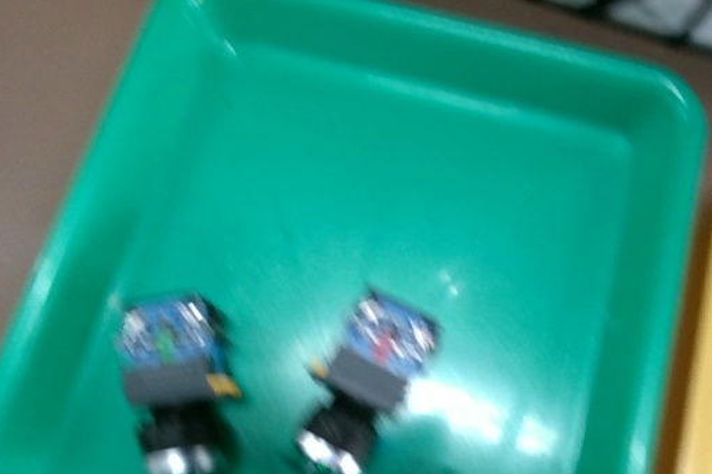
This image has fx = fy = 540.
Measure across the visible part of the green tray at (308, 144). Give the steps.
Physical span ≈ 25.2 cm
Edges: (38, 259), (659, 407)
Span in the image = √((659 − 38)² + (407 − 259)²) = 638 px
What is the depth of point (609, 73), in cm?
23.3
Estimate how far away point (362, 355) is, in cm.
20.4
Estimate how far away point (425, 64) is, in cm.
25.2
